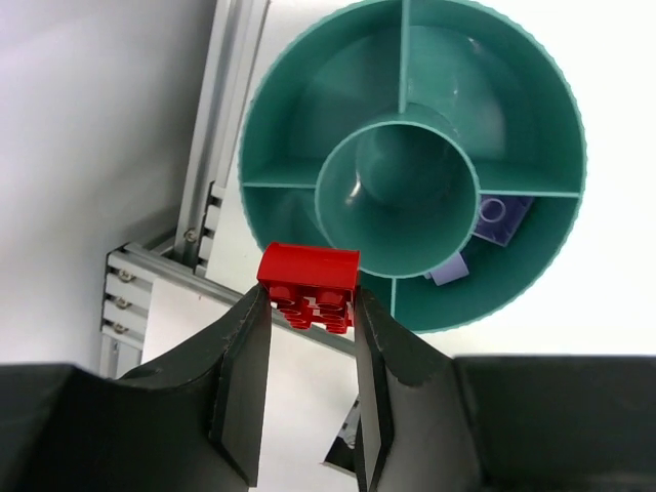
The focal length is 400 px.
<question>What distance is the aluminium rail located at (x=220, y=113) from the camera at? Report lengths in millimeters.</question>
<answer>About 290 millimeters</answer>
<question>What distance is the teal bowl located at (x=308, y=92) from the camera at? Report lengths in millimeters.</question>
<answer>About 233 millimeters</answer>
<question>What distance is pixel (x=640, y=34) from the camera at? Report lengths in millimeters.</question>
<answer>About 208 millimeters</answer>
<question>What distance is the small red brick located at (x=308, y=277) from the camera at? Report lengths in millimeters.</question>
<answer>About 133 millimeters</answer>
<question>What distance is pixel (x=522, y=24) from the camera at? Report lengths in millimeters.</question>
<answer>About 217 millimeters</answer>
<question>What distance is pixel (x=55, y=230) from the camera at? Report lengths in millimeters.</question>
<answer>About 280 millimeters</answer>
